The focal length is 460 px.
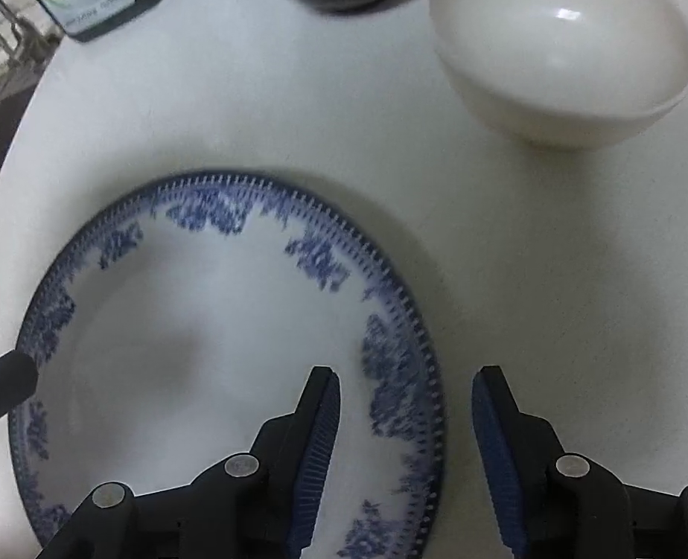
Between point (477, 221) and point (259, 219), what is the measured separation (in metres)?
0.091

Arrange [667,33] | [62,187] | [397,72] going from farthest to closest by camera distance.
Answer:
1. [62,187]
2. [397,72]
3. [667,33]

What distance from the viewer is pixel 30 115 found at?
30.7 cm

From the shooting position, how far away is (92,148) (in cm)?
26.4

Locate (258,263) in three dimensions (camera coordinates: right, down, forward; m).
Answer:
(-0.035, -0.006, 0.184)

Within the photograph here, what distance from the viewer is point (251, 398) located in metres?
0.183

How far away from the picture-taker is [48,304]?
0.198 m

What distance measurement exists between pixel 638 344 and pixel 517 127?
4.01 inches

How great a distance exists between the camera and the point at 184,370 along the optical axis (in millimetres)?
188

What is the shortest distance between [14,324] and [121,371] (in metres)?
0.116

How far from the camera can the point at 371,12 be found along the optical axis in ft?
0.803

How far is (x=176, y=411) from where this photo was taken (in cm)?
18.4

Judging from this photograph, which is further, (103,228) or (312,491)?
(103,228)

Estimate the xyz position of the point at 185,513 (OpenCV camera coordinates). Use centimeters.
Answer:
(-2.8, 3.9, 6.7)

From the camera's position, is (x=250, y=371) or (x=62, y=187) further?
(x=62, y=187)

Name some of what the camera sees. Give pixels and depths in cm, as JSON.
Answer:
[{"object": "white worktop", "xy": [660, 303], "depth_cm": 15.6}, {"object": "cream bowl", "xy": [563, 50], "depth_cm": 20.6}, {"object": "blue-patterned plate", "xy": [220, 340], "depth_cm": 19.1}]

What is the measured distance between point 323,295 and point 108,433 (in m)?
0.123

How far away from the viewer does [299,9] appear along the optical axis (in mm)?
261
